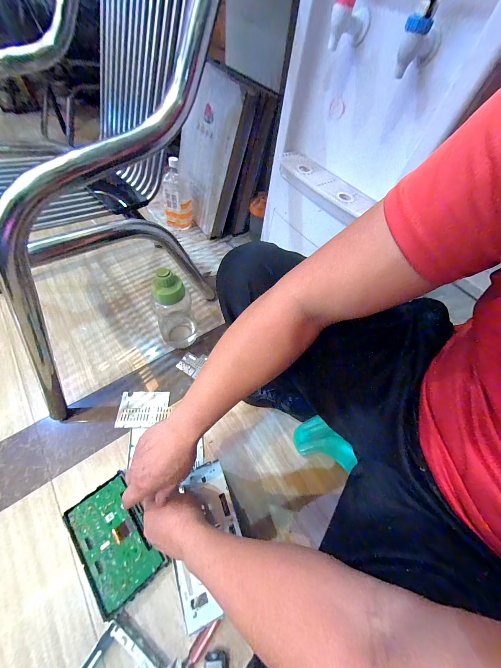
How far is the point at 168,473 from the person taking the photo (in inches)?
12.37

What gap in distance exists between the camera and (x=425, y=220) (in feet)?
0.571

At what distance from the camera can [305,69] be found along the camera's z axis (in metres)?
0.393

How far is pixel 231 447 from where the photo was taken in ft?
2.017

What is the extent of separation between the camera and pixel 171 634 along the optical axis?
454 mm

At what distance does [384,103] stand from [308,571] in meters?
0.589

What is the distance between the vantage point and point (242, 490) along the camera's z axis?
0.565m

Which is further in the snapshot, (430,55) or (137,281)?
(137,281)

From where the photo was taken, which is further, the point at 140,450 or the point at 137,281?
the point at 137,281

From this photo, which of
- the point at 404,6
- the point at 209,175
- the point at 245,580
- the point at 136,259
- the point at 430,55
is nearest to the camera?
the point at 245,580

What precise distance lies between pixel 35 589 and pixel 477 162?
2.930 feet

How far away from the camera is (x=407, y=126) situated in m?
0.331

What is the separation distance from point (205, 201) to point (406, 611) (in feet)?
3.341

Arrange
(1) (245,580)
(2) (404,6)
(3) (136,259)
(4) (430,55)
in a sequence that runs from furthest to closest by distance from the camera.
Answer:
(3) (136,259), (2) (404,6), (4) (430,55), (1) (245,580)

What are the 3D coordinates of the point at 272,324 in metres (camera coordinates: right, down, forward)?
(0.025, -0.010, 0.261)

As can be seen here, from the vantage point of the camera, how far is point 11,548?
496 millimetres

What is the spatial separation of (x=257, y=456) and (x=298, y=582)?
1.334 feet

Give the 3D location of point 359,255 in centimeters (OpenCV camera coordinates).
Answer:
(9.6, -6.9, 21.0)

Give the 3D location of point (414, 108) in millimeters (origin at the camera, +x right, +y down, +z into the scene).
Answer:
(218, -299, 317)

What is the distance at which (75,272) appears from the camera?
0.844 metres

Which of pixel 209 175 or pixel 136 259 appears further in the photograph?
pixel 136 259

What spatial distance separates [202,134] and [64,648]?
4.092 ft

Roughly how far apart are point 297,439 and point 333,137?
0.665m
